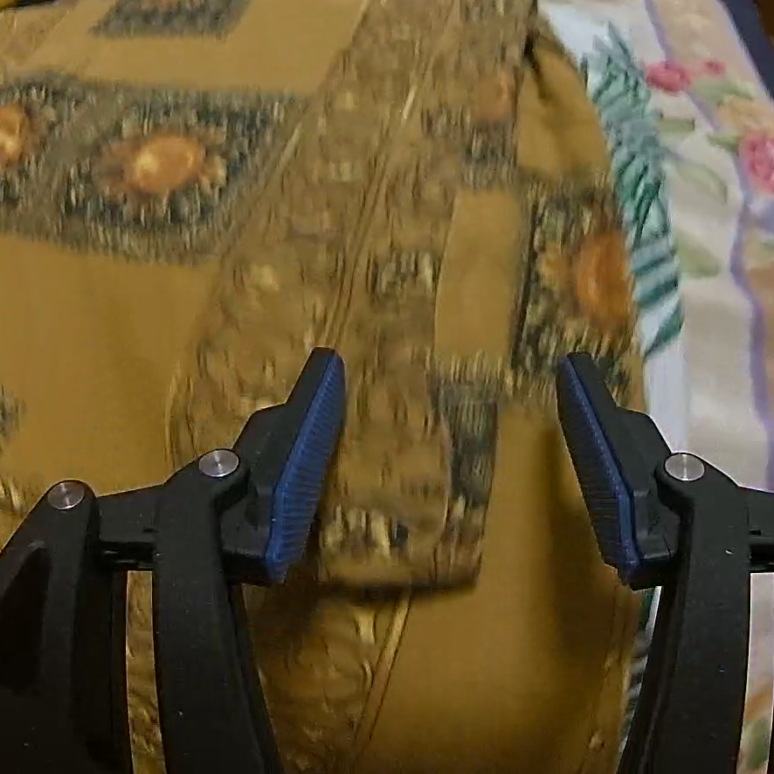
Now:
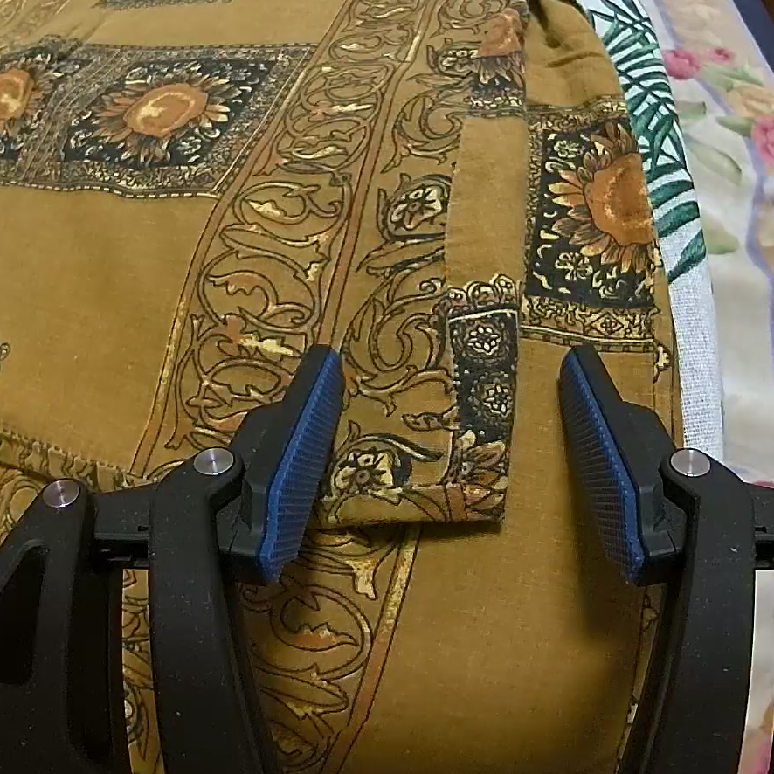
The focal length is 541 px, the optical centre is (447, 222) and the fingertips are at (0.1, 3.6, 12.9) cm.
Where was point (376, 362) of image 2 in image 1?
[369, 427]
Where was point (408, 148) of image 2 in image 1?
[400, 216]
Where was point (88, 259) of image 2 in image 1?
[93, 321]
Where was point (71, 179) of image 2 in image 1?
[73, 235]
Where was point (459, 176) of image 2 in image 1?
[450, 251]
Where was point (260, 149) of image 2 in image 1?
[259, 214]
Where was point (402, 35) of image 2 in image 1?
[396, 91]
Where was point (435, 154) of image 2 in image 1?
[427, 223]
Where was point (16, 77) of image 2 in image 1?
[11, 114]
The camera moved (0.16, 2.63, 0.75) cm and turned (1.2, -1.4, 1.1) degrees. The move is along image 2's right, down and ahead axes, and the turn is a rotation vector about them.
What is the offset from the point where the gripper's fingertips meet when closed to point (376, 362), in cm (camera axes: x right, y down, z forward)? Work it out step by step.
In image 1: (369, 427)
Lens distortion: too large to triangulate
Depth ~ 11.7 cm
Right of the camera = (x - centre x) * depth / focal length = (376 - 447) * 11.7 / 541 = -1.5 cm
Down from the camera = (y - centre y) * depth / focal length = (362 - 222) * 11.7 / 541 = 3.0 cm
Offset = (right, down, depth) - fingertips = (-1.5, 3.0, 11.7) - (0.1, 3.6, 12.9) = (-1.6, -0.6, -1.2) cm
Between the fingers? yes
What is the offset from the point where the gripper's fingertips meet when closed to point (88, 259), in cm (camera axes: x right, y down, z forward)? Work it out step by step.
In image 1: (93, 321)
Lens distortion: too large to triangulate
Depth ~ 14.2 cm
Right of the camera ~ -11.3 cm
Down from the camera ~ 1.1 cm
Offset = (right, down, depth) - fingertips = (-11.3, 1.1, 14.2) - (0.1, 3.6, 12.9) = (-11.4, -2.5, 1.3) cm
Between the fingers? no
